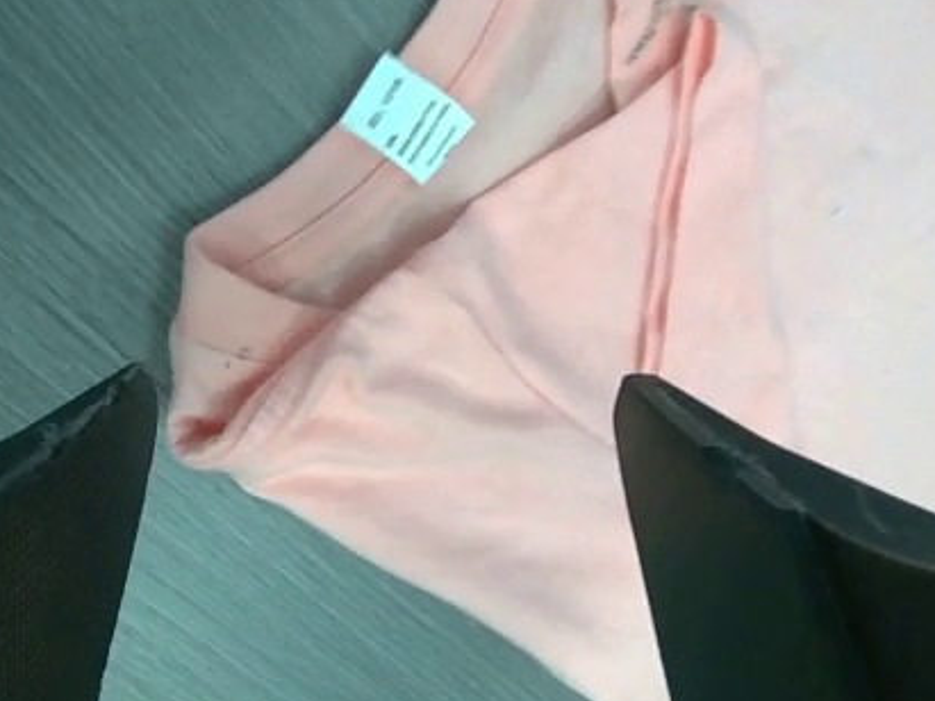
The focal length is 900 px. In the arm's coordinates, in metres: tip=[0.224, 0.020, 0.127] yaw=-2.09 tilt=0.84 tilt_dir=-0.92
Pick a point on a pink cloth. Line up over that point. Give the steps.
Pink cloth: at (788, 55)
Spot straight below the gripper: (243, 307)
Error right in the image ≈ 0.201 m
Error up in the image ≈ 0.078 m
Image right, in the arm's axes = (cos(yaw), sin(yaw)) = (cos(-2.09), sin(-2.09)) = (-0.496, -0.868)
Image up, in the arm's axes = (-sin(yaw), cos(yaw)) = (0.868, -0.496)
Move = error right × image right + error up × image up = 0.201 × (-0.496, -0.868) + 0.078 × (0.868, -0.496) = (-0.032, -0.213) m
Target = tip + move = (0.224, 0.020) + (-0.032, -0.213) = (0.192, -0.193) m
Distance to move = √((-0.032)² + (-0.213)²) = 0.215 m
Already lined up (within 0.02 m)? 0.215 ≥ 0.02, so no
